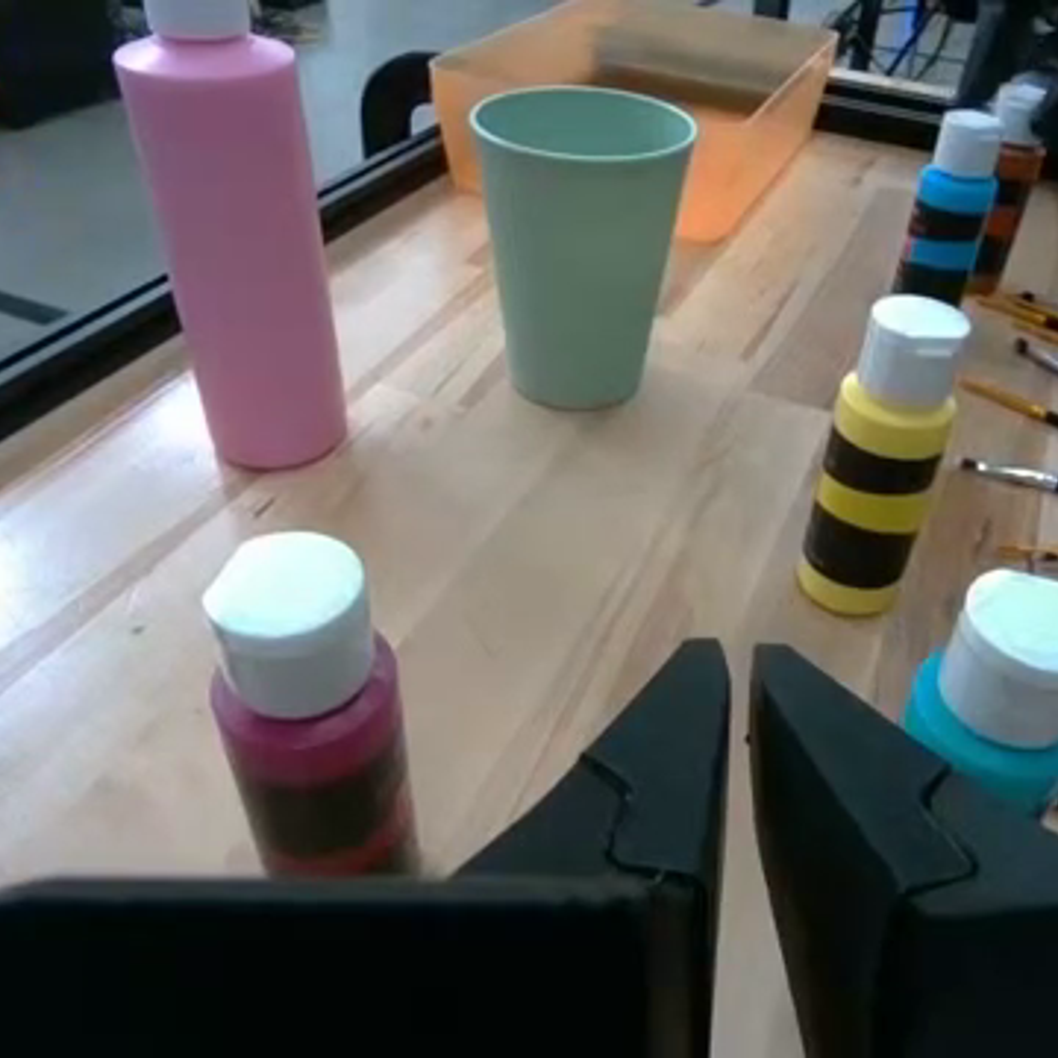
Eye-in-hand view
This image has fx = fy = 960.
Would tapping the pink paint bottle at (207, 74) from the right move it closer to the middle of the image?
No
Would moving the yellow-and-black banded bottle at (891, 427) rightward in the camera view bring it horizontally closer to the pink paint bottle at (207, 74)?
No
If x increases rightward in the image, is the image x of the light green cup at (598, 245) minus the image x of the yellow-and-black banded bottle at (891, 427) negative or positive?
Negative
